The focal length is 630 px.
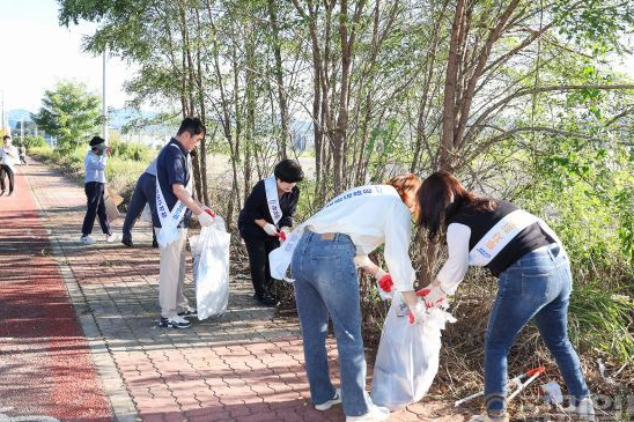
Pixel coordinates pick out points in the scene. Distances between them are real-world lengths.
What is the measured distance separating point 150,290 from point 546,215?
14.4 feet

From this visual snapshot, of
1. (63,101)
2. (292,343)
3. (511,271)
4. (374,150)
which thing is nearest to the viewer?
(511,271)

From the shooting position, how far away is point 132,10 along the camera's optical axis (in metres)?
9.75

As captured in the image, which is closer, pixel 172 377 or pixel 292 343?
pixel 172 377

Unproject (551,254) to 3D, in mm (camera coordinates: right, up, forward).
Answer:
(1282, -241, 3453)

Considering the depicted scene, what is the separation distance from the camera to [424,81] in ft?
20.2

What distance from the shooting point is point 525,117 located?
5.69 metres

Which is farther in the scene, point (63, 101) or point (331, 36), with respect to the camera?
point (63, 101)

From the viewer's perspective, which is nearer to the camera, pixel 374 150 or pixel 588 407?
pixel 588 407

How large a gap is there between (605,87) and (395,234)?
213cm

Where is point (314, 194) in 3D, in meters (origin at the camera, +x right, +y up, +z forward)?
(-0.03, 0.18, 7.18)

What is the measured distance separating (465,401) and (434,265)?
1.56 metres

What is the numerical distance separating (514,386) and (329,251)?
1663 mm

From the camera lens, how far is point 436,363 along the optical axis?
13.1ft

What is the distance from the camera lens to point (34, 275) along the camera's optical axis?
8.04m

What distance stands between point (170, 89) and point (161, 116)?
120 centimetres

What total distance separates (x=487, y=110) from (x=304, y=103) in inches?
111

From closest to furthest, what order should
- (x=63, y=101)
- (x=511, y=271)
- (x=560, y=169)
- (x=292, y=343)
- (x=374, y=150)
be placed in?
(x=511, y=271), (x=560, y=169), (x=292, y=343), (x=374, y=150), (x=63, y=101)

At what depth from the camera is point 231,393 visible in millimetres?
4391

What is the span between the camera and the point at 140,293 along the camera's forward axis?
7.14 metres

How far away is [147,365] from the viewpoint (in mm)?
4876

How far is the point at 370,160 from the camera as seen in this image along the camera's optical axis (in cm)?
657

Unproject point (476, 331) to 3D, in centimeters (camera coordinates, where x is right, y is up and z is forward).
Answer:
(125, -95, 496)
